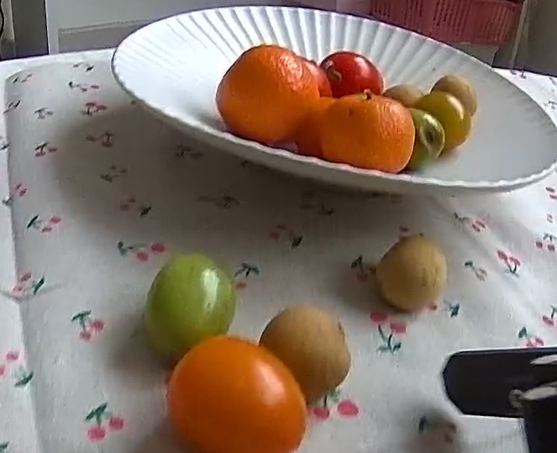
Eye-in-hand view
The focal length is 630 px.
**Question:** I'm trying to figure out if the green fruit at (188, 306) or the white ribbed plate at (181, 66) is closer to the camera. Which?
**Answer:** green fruit

**Question:** Say how much deeper the brown fruit at (306, 351) sits than pixel (551, 376). (in inches) Number only.
**Answer:** 1.1

**Question:** Which one is closer up, pixel (333, 20) or the orange tomato at (236, 401)?
**Answer:** orange tomato at (236, 401)

**Question:** Please give distance of pixel (333, 20) from the brown fruit at (306, 351). (in inches) Number only.
**Answer:** 10.3

**Question:** Tell me how far into the scene pixel (370, 214) sits, measured from the camera. (in inches) Number only.
**Answer:** 10.5

**Question:** Depth reading at pixel (517, 123), in inches? Number only.
**Answer:** 11.9

**Question:** Which is further off, pixel (118, 444) or pixel (435, 90)?
**Answer:** pixel (435, 90)

**Question:** If you measured straight from the orange tomato at (236, 401) to the white ribbed plate at (181, 66) with a ruler, what would you get, in inches? Number only.
**Answer:** 8.1

